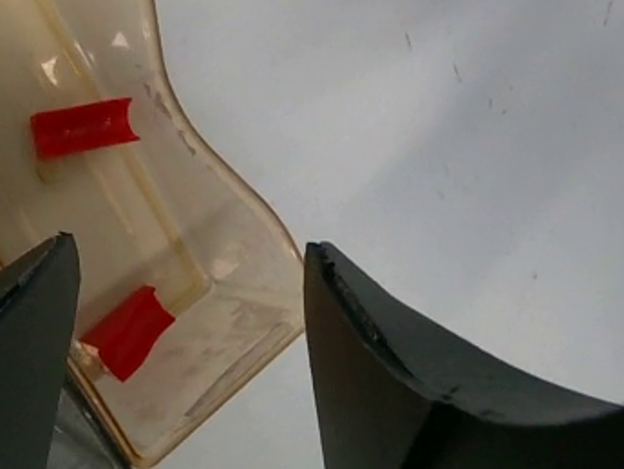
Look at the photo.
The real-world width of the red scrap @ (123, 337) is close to 2.0 cm.
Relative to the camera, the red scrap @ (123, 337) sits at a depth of 25.0 cm.
